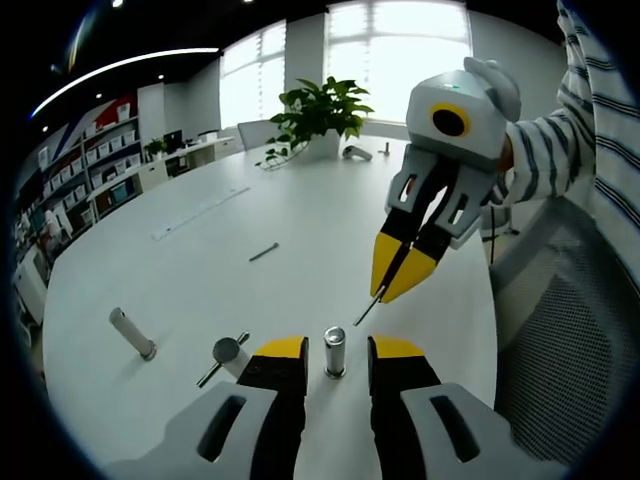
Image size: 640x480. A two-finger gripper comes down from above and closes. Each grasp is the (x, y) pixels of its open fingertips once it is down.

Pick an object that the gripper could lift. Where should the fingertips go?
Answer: [[311, 355], [358, 356]]

